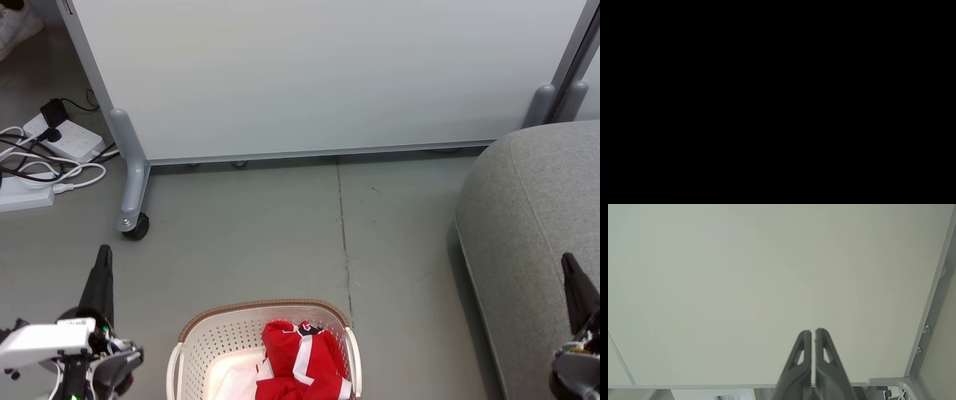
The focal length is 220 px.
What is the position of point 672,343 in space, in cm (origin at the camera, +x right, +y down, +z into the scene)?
(-37.2, 14.5, 80.0)

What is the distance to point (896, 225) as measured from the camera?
587 millimetres

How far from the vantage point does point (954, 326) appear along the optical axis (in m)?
0.62

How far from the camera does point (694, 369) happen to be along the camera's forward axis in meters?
0.85

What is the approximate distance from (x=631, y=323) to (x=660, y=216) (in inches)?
14.82

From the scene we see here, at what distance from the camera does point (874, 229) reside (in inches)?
23.42

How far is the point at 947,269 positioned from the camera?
25.73 inches

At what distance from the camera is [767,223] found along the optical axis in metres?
0.60

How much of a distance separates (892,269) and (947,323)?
26.4 centimetres

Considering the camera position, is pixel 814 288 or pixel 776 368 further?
pixel 776 368

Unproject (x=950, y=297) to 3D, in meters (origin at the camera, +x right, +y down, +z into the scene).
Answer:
(0.542, -0.014, 0.635)

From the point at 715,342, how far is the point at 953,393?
0.80 metres

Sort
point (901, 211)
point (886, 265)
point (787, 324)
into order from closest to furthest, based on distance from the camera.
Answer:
point (901, 211) → point (886, 265) → point (787, 324)

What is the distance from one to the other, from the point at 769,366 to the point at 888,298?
496 millimetres

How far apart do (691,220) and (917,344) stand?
33.76 inches

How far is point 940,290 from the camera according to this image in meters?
0.69

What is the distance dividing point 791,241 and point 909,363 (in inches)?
25.95

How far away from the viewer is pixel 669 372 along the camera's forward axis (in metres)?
0.86

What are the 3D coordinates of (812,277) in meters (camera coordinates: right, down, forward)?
(0.094, -0.074, 0.669)

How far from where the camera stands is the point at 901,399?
96.4cm

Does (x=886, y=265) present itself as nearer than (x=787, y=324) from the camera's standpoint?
Yes

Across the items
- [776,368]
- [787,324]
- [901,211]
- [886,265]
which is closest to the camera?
[901,211]
